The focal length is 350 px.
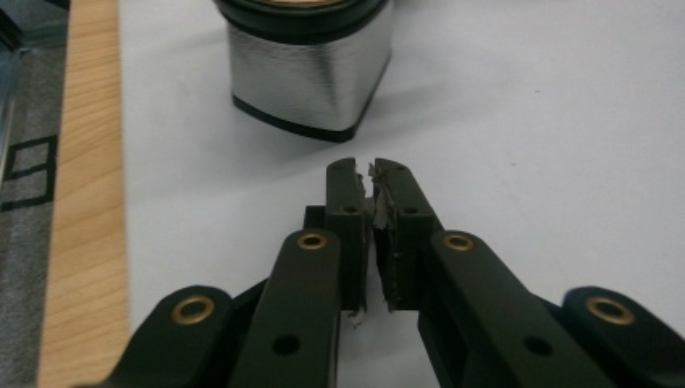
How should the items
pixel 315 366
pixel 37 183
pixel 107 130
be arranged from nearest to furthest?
pixel 315 366, pixel 107 130, pixel 37 183

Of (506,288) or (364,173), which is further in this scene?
(364,173)

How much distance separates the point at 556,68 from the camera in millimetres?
148

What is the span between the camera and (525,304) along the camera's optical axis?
0.183 ft

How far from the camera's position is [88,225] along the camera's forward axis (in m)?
0.134

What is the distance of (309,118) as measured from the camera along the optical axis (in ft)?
0.406

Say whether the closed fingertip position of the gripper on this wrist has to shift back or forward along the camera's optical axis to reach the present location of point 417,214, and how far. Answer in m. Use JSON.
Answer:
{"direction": "back", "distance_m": 0.035}

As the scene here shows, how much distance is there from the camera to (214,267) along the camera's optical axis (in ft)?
0.357

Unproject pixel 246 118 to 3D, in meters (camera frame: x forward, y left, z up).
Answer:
(0.134, 0.037, 0.029)

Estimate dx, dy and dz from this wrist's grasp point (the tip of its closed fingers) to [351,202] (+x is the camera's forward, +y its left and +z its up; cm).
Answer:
(-3.0, 0.8, 0.0)

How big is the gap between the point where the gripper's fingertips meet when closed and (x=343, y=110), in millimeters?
33

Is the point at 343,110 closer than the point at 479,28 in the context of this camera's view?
Yes

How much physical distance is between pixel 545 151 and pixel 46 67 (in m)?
1.304

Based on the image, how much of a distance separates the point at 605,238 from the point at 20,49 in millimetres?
1434

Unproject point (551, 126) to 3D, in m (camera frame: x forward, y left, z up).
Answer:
(0.134, -0.081, 0.026)

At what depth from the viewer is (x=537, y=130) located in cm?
13.4

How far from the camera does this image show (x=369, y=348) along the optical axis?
0.325 feet

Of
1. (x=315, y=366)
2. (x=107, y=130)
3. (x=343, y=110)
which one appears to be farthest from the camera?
(x=107, y=130)

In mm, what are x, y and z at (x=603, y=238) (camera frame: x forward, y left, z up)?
(115, -86, -15)

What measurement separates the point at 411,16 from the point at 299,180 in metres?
0.097

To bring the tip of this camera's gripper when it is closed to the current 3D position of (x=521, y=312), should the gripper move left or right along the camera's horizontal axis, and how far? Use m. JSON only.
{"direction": "right", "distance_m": 0.018}

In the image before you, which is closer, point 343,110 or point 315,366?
point 315,366

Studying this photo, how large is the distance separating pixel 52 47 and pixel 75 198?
1234 mm

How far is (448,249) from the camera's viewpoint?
7.0 centimetres

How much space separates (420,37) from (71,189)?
0.160 metres

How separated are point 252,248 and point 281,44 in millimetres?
62

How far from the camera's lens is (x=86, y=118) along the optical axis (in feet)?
0.518
